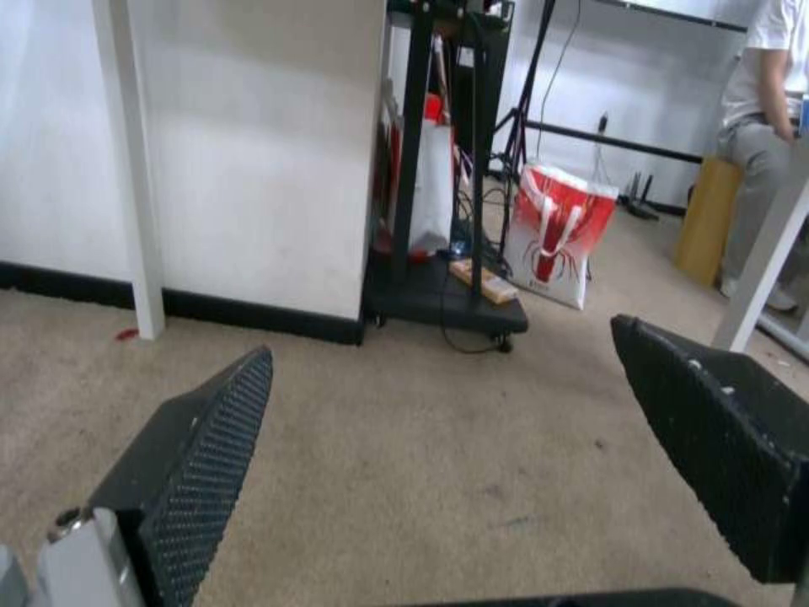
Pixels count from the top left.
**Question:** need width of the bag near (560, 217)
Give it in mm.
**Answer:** 257 mm.

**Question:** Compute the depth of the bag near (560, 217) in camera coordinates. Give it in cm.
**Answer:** 125.1 cm.

